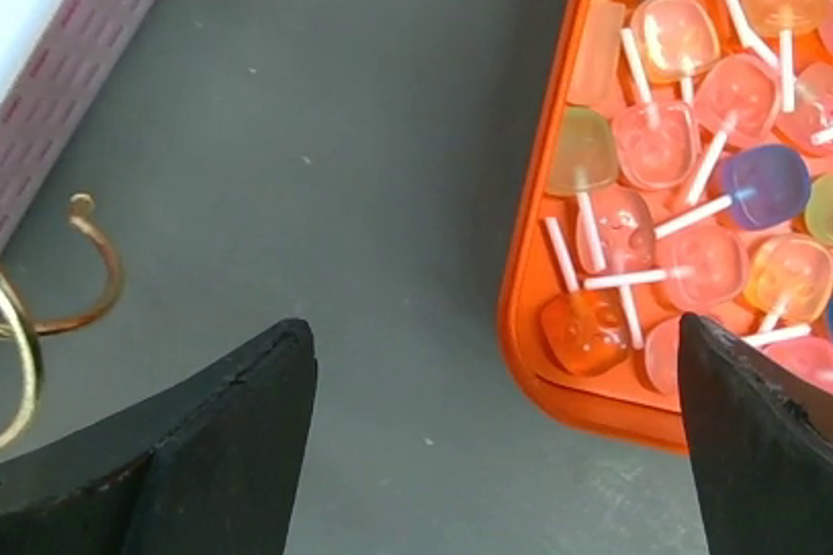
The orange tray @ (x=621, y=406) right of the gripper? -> Yes.
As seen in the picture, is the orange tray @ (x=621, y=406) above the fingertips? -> No.
